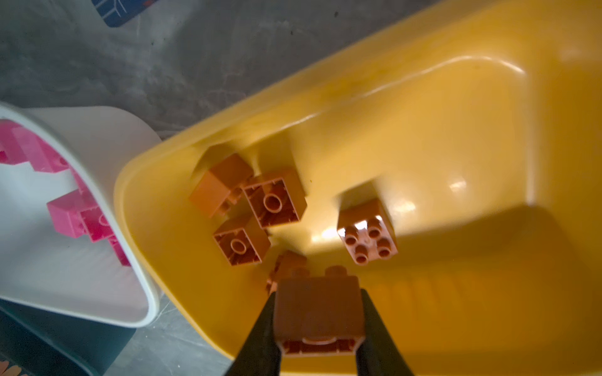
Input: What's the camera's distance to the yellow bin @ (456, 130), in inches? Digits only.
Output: 4.8
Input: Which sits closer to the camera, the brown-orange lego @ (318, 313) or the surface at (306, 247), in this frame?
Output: brown-orange lego @ (318, 313)
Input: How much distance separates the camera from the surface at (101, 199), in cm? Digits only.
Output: 11.5
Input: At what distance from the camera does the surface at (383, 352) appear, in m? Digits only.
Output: 0.062
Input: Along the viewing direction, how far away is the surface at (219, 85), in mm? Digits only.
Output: 143
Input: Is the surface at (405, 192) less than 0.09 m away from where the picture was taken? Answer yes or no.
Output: No
